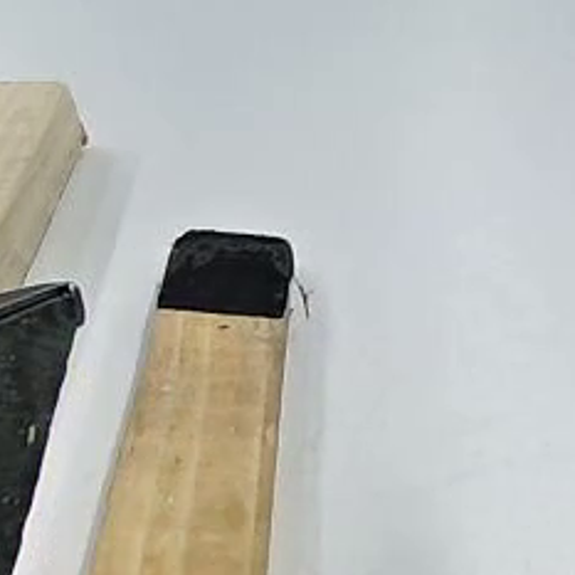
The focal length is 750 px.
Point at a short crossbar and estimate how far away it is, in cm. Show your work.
Position in the image: (176, 556)
Edges: (102, 513), (269, 530)
Size in pixels = sqrt((269 - 102)^2 + (530 - 513)^2) = 168 px
True size ≈ 2.6 cm
Distance = focal length * true size / size in pixels = 750 * 2.6 / 168 = 11.6 cm
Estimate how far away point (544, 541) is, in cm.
13.2
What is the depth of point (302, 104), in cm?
21.9
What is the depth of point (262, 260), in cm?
15.5
